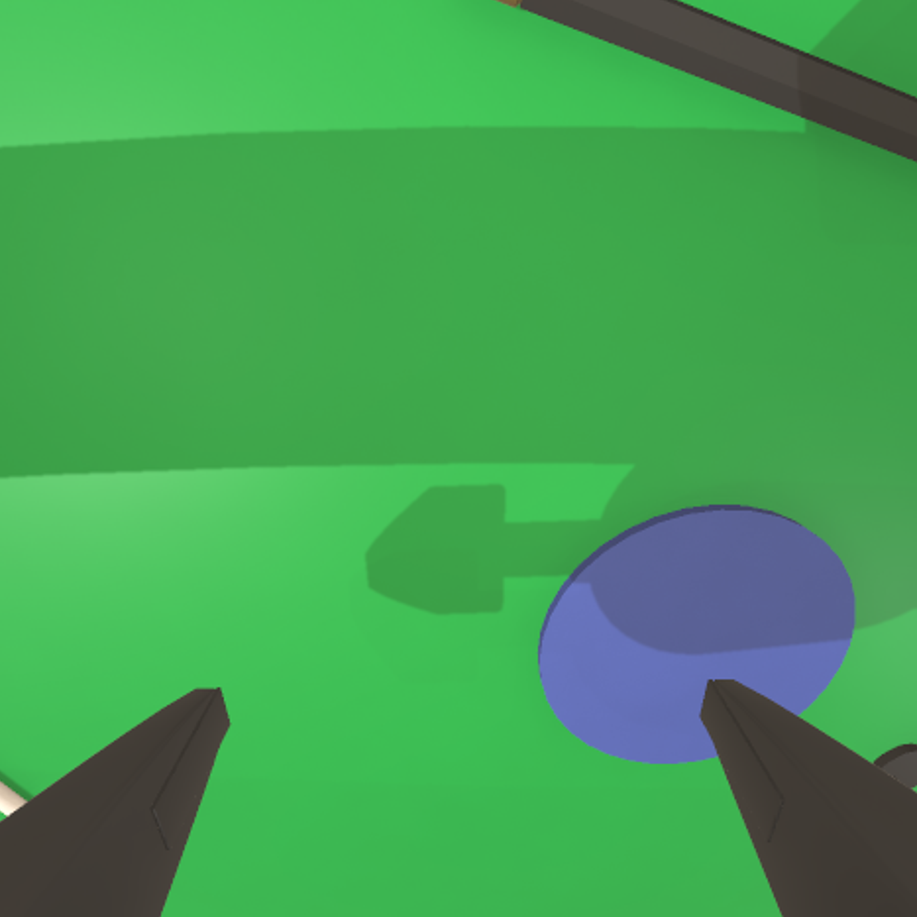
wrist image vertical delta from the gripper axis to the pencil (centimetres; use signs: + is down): -12.0
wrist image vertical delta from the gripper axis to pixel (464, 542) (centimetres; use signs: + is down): -1.2
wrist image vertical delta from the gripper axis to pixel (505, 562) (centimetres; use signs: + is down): -0.6
